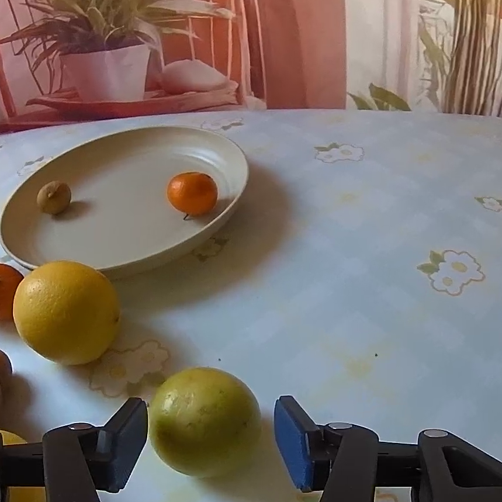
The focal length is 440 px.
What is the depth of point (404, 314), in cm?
23.3
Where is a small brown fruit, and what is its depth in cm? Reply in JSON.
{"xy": [54, 197], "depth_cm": 32.6}
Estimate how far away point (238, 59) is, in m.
0.505
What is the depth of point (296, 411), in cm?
11.8
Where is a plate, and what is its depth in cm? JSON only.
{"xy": [118, 226], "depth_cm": 31.8}
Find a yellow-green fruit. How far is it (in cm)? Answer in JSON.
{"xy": [203, 413], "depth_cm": 13.6}
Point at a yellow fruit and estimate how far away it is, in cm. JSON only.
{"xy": [66, 310], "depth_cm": 20.8}
